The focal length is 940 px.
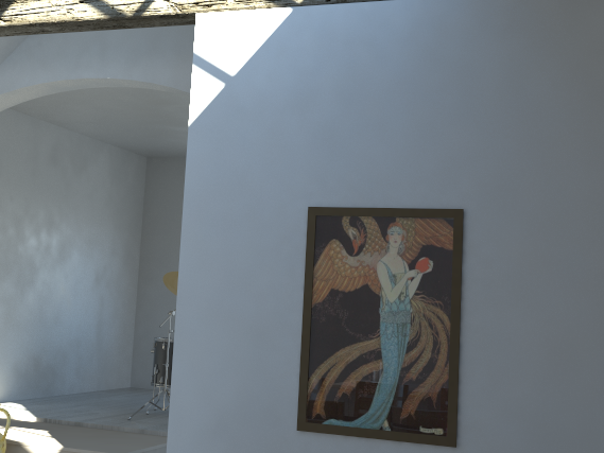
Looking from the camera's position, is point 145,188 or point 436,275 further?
point 145,188

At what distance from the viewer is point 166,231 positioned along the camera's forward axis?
11.9 meters

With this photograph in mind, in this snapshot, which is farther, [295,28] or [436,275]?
[295,28]

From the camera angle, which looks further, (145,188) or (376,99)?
(145,188)

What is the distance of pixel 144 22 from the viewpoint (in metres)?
5.06

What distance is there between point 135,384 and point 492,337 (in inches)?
329

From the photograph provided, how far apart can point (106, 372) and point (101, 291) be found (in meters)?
1.00

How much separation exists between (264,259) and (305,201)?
0.34 meters

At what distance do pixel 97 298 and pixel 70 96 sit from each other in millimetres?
3199

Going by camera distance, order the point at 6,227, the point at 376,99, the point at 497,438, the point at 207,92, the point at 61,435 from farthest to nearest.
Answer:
the point at 6,227 > the point at 61,435 > the point at 207,92 > the point at 376,99 > the point at 497,438

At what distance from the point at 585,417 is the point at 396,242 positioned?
1.09 m

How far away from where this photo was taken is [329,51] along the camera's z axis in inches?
180

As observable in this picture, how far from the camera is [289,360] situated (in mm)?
4471

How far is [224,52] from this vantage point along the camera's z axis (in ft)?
15.6

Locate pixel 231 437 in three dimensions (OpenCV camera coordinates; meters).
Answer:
(-0.34, 1.01, 4.53)

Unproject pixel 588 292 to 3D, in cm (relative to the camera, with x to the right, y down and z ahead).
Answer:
(122, 28, 407)

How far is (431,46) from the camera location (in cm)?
440

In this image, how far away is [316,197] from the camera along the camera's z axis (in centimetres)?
451

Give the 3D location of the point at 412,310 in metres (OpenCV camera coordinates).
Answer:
(0.50, 0.38, 4.30)

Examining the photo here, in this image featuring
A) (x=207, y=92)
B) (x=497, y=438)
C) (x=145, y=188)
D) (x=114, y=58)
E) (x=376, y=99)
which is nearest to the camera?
(x=497, y=438)

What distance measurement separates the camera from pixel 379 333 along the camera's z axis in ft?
14.2

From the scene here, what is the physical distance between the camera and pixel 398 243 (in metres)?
4.36

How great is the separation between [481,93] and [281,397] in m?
1.69
